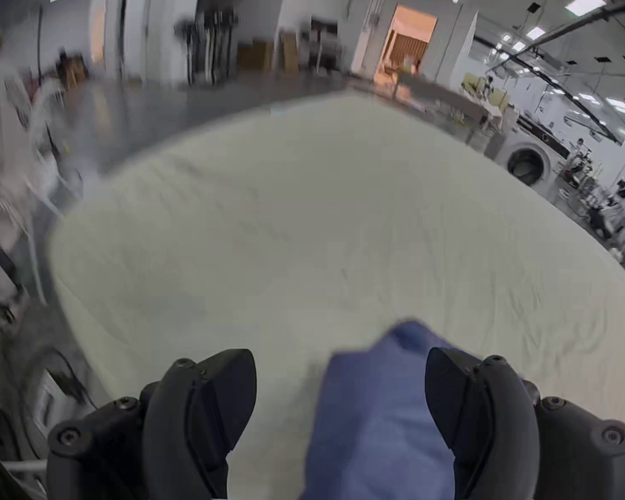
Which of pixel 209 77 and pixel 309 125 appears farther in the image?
pixel 209 77

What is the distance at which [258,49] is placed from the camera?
3741 millimetres

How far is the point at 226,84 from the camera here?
3.014 meters

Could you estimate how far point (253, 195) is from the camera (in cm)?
33.5

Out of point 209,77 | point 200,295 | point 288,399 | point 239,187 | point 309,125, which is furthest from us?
point 209,77

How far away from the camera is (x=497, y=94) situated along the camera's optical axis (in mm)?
4674

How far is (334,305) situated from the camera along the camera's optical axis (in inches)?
9.70

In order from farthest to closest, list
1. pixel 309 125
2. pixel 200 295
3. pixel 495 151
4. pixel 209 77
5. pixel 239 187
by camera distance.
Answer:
pixel 209 77 > pixel 495 151 > pixel 309 125 > pixel 239 187 > pixel 200 295

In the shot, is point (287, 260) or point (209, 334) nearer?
point (209, 334)

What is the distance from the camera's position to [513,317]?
10.21 inches

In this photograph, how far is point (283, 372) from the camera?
0.646ft

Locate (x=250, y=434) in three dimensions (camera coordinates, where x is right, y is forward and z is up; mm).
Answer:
(-56, 159, -152)

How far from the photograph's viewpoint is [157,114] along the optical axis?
7.069 feet

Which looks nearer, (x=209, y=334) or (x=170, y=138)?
(x=209, y=334)

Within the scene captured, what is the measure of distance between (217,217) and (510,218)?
0.629 m

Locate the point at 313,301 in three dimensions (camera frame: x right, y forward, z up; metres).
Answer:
(0.000, 0.245, -0.053)

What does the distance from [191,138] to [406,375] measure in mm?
519

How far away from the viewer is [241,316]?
22.4 centimetres

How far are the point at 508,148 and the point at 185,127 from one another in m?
2.921

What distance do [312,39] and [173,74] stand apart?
3.349 meters

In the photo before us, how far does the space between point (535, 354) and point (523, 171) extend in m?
2.366

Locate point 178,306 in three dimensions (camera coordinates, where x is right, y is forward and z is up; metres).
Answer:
(-0.136, 0.217, -0.057)

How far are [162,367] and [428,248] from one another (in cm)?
36.1
